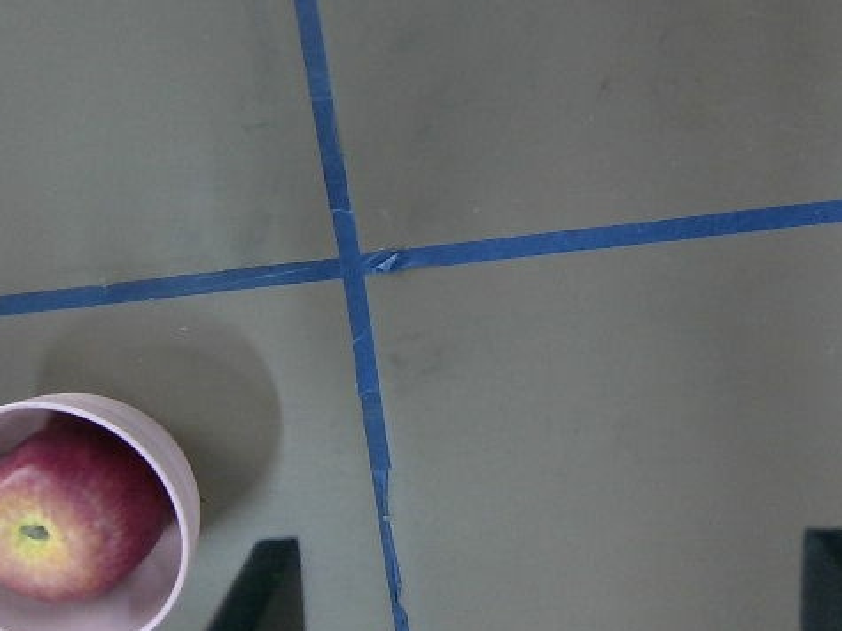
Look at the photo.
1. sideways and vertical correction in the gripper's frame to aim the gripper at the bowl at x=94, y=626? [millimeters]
192 millimeters left, 133 millimeters down
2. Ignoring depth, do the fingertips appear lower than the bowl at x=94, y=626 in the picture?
no
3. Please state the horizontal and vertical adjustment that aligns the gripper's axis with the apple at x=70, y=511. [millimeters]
185 millimeters left, 65 millimeters down
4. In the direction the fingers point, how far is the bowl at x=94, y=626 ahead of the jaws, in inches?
roughly 7.9 inches
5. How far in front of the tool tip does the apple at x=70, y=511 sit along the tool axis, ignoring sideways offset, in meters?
roughly 0.170 meters
